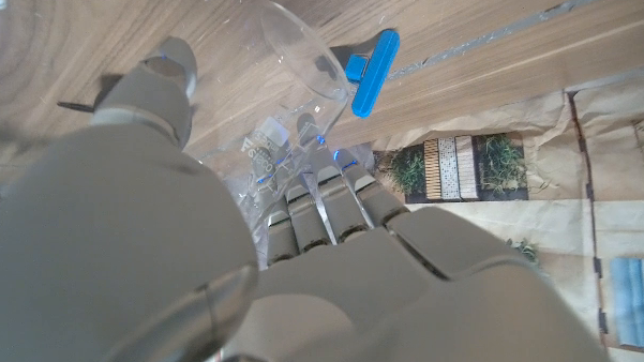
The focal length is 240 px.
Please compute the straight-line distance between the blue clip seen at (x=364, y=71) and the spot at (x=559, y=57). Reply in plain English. Around 29.3cm, point to point.
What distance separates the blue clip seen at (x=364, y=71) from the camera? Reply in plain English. Close to 23.7cm.
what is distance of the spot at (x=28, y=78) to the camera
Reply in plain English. It's about 22.3cm away.
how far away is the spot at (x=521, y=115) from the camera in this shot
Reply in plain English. Roughly 47.2cm from the viewpoint.
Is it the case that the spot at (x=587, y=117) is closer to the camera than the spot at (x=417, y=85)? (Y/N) N
